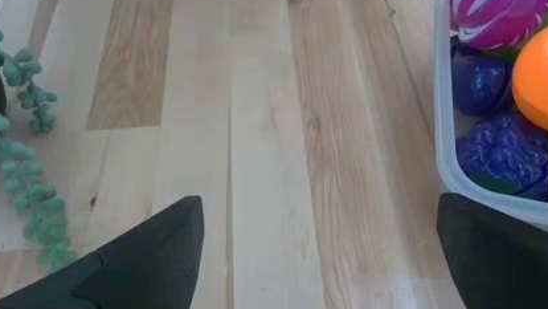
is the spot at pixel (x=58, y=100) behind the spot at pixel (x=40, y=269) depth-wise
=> yes
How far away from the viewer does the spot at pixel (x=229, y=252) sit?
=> 0.223 meters
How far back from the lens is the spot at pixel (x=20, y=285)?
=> 0.216 meters
